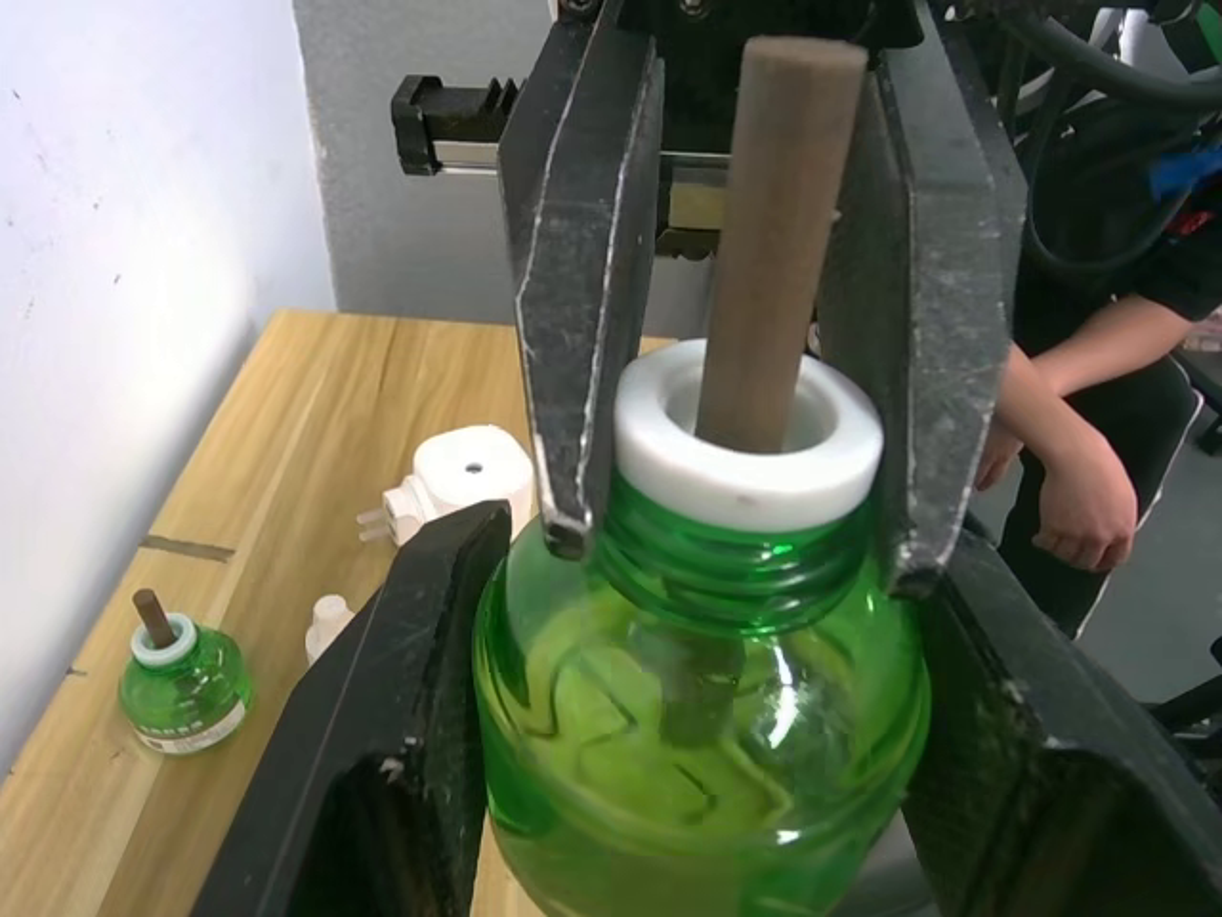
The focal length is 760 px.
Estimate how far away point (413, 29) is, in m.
0.60
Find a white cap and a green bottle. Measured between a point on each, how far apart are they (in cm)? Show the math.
White cap: pixel (808, 486), depth ≈ 5.6 cm
Green bottle: pixel (701, 692), depth ≈ 6.2 cm
Offset in the image plane ≈ 1.9 cm
Depth offset = 6.2 − 5.6 = 0.6 cm
Distance = √(offset in the image plane² + depth offset²) = √(1.9² + 0.6²) = 2.0 cm
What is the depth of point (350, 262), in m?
0.72
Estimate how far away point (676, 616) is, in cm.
6.2
